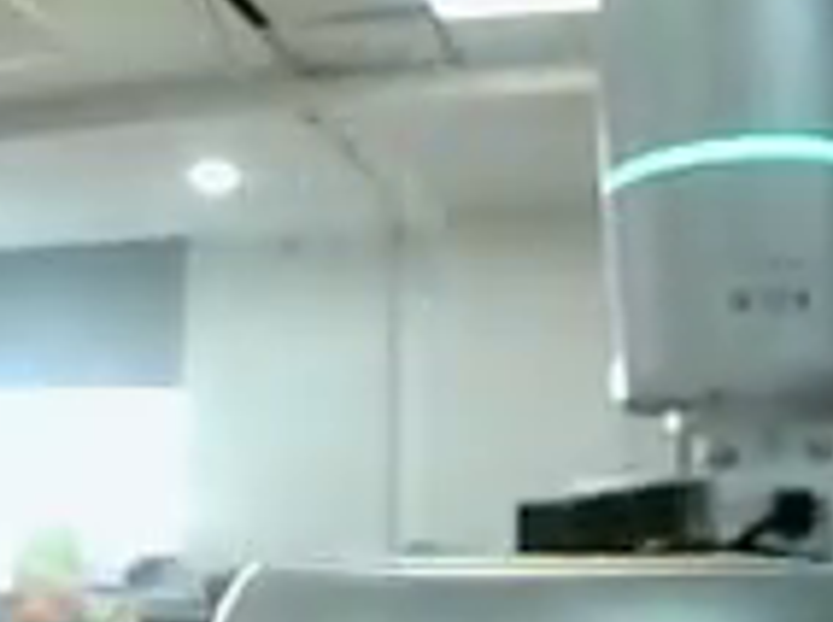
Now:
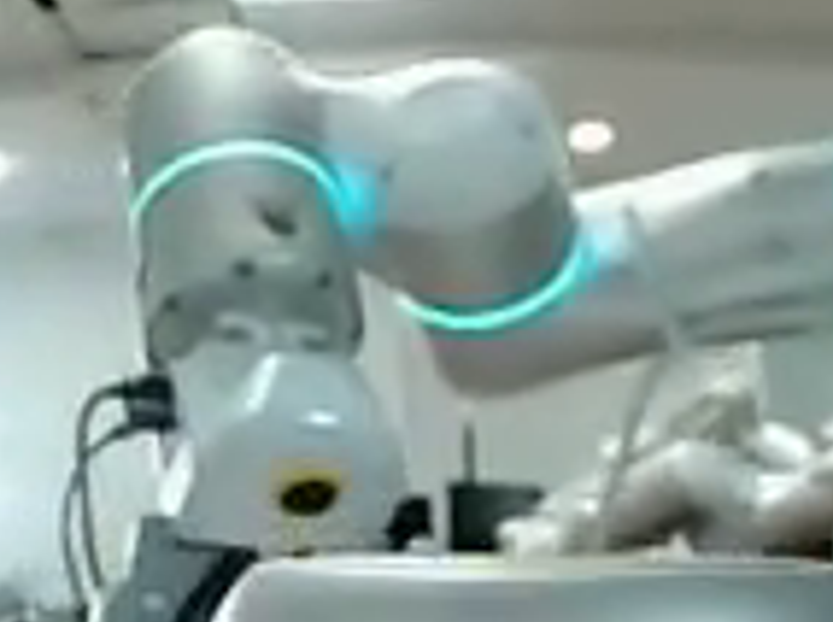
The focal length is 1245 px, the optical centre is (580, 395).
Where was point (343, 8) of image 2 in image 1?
[538, 24]
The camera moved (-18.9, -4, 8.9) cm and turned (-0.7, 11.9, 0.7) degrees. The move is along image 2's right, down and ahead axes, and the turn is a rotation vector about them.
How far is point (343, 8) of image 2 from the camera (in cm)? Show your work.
Same point in image 1: (538, 24)
Lens distortion: too large to triangulate
Estimated depth ≈ 361.5 cm
